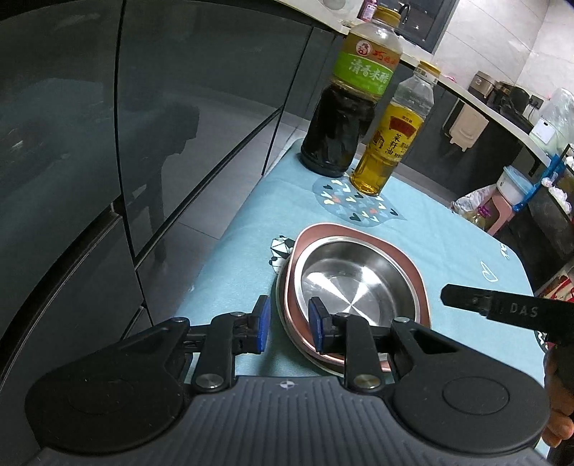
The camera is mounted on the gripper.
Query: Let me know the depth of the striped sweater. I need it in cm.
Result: not visible
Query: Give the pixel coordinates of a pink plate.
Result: (418, 283)
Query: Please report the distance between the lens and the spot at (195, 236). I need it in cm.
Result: 51.6
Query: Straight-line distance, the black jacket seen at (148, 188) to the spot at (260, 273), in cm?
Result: not in the image
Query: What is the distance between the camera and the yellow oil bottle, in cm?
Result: 32.6
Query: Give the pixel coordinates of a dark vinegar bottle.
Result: (341, 122)
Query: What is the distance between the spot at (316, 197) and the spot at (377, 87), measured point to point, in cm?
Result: 16.6
